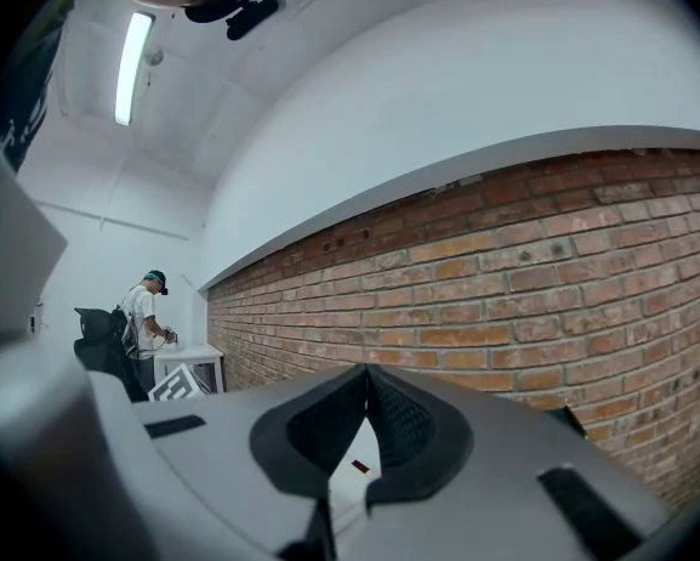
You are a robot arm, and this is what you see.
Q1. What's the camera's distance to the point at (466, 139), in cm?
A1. It's 31.2 centimetres away.

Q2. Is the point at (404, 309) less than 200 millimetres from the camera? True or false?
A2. False

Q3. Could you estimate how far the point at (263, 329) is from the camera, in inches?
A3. Roughly 40.5 inches from the viewpoint.

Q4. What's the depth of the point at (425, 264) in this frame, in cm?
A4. Somewhere near 49.5 centimetres.

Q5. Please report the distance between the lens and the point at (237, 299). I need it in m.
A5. Estimated at 1.380 metres.

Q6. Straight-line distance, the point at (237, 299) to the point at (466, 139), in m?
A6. About 1.666 metres.

